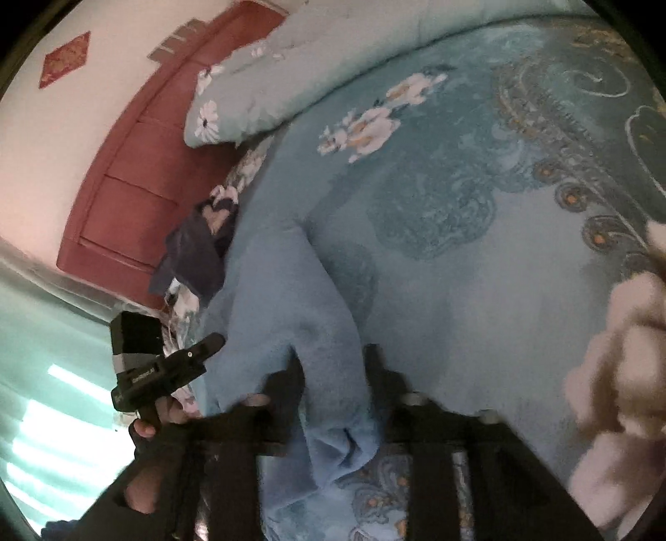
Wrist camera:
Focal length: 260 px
depth to the red wooden headboard near (137, 166)	694 millimeters
direct distance the dark navy garment near (196, 258)–pixel (127, 345)	267 millimeters
d(pixel (294, 205), the red wooden headboard near (137, 166))	860 millimeters
the dark navy garment near (196, 258) depth value	457 millimeters
farther target (pixel (305, 115), pixel (294, 205))	Pixel (305, 115)
